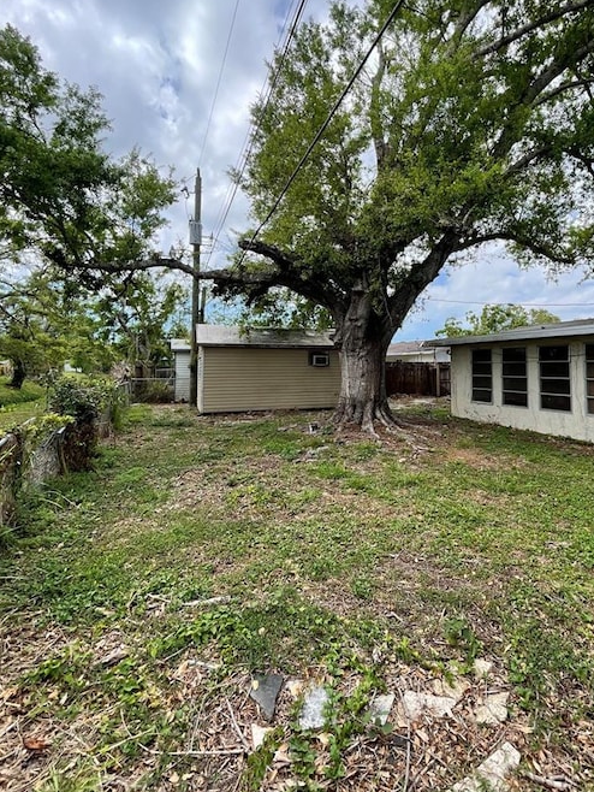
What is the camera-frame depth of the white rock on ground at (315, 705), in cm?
193.6
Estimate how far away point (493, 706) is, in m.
1.955
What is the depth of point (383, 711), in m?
1.964
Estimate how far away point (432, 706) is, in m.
1.986
